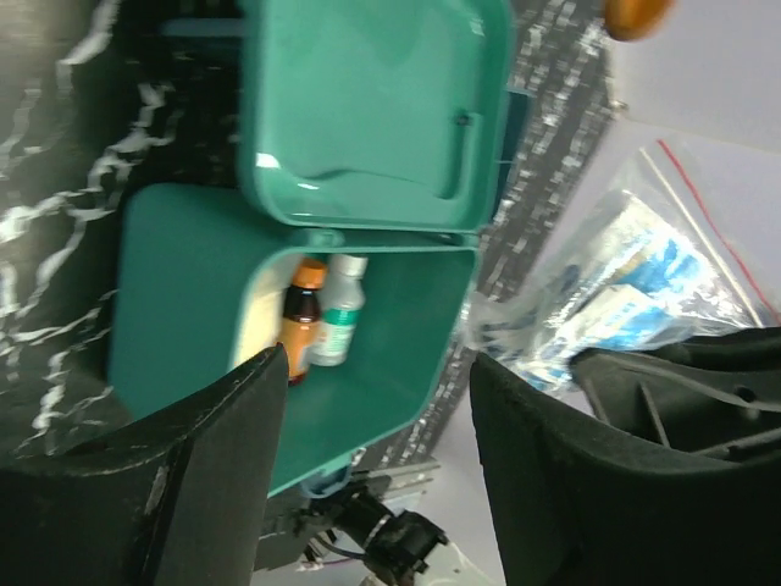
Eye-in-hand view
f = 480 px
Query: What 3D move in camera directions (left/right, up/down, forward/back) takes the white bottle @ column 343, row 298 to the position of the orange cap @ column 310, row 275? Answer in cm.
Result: 2.2cm left, 1.7cm up and 3.4cm back
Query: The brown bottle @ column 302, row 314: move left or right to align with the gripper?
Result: right
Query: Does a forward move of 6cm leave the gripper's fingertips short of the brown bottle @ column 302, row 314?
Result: yes
